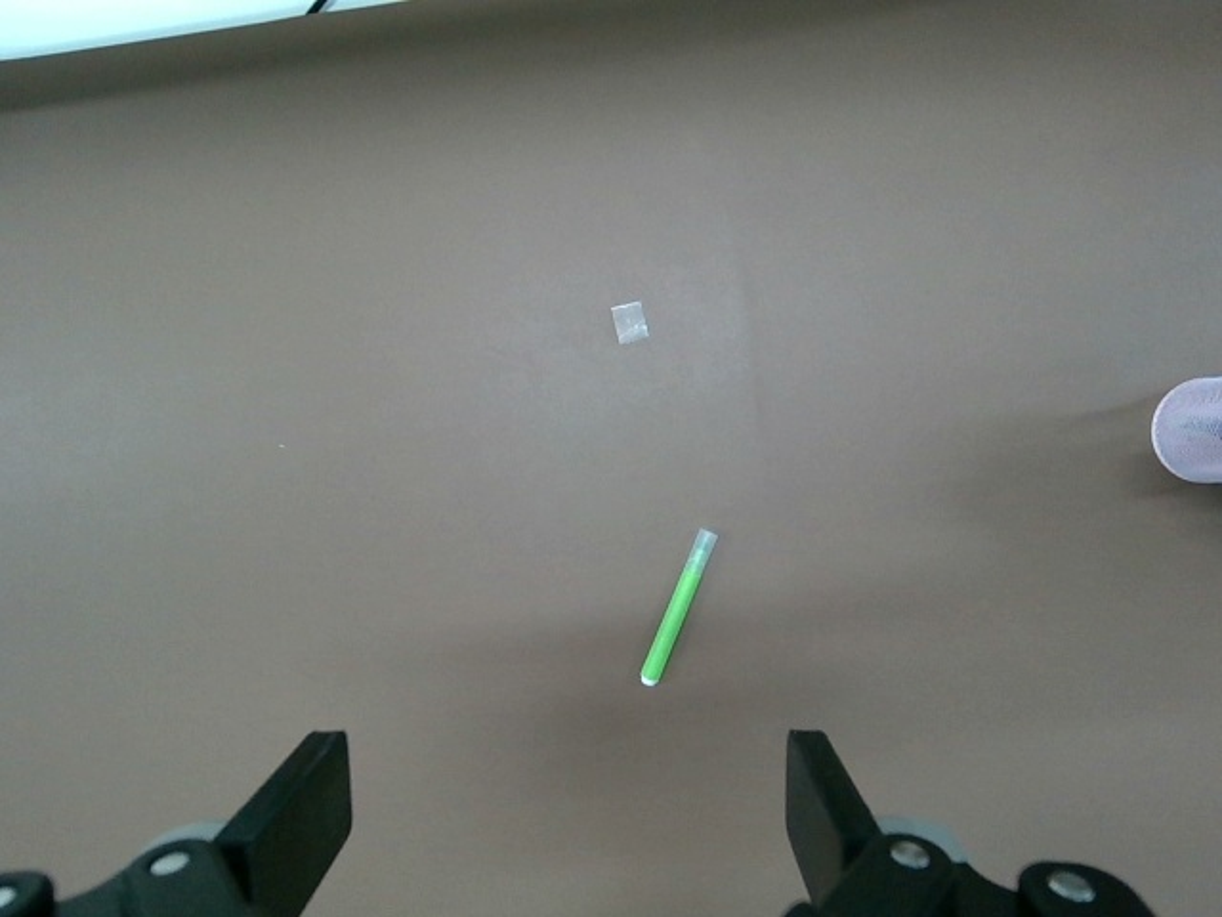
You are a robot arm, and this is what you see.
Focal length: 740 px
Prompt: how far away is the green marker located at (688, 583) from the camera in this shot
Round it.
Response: 23 inches

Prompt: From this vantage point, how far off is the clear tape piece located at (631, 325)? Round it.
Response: 23 inches

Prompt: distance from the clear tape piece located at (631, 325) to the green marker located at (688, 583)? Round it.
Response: 8 inches

